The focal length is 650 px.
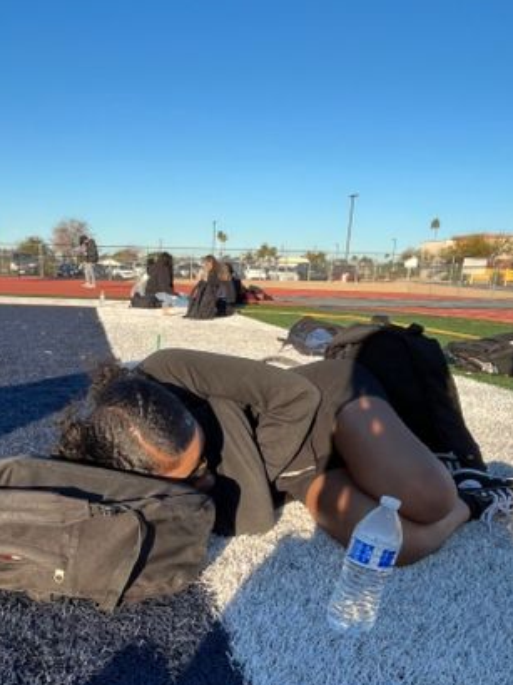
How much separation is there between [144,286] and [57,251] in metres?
22.3

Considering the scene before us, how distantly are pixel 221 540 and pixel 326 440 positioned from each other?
606 millimetres

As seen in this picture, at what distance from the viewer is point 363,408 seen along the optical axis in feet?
8.84

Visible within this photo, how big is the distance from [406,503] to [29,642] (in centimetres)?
148

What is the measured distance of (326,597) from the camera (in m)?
2.08

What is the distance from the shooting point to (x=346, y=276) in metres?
38.3

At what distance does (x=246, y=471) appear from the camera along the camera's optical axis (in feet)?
8.11

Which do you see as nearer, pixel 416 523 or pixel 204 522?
pixel 204 522

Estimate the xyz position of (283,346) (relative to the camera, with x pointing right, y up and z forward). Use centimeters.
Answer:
(30, -14, 813)

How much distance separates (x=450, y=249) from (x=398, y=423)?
66689mm

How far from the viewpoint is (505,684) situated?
1.62 meters

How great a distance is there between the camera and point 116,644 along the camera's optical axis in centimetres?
169

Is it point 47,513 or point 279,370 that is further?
point 279,370

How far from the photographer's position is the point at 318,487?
8.82 feet

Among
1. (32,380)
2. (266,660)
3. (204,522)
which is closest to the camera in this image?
(266,660)

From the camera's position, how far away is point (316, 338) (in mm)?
7618

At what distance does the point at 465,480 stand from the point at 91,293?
2552 cm

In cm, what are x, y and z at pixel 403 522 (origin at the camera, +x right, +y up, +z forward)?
(56, -70, 246)

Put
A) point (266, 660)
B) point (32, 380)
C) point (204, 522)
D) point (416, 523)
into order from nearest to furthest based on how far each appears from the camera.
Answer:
point (266, 660) < point (204, 522) < point (416, 523) < point (32, 380)

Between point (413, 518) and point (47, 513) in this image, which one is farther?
point (413, 518)

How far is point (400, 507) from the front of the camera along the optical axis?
2443 millimetres

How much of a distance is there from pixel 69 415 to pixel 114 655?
1.05 m

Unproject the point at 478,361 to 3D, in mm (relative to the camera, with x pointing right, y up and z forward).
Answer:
(2328, -302, 7324)
